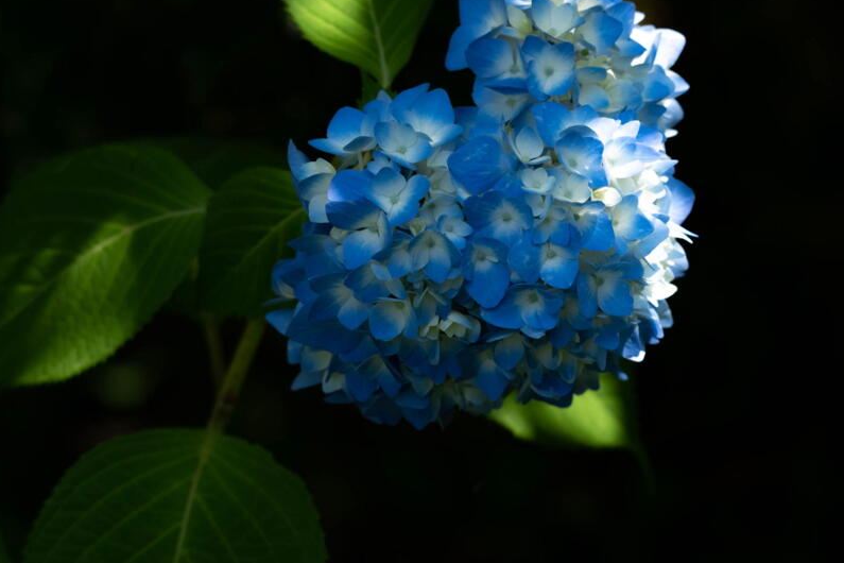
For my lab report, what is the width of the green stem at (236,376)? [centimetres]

That'd be about 0.7 cm.

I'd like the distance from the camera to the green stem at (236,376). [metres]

0.547 m.

